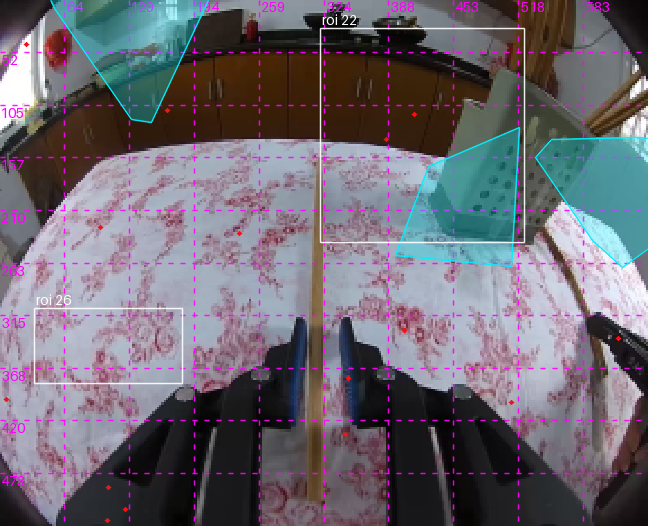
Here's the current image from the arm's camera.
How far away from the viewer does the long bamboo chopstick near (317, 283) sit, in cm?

15.2

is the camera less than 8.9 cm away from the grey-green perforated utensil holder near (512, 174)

No.

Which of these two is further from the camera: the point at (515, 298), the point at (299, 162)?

point at (299, 162)

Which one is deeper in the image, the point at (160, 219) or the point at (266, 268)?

point at (160, 219)

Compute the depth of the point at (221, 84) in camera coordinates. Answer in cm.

96.0

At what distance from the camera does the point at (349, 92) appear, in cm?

103.7

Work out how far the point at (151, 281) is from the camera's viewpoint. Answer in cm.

14.1

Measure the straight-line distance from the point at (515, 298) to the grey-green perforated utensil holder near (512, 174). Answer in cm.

9.7

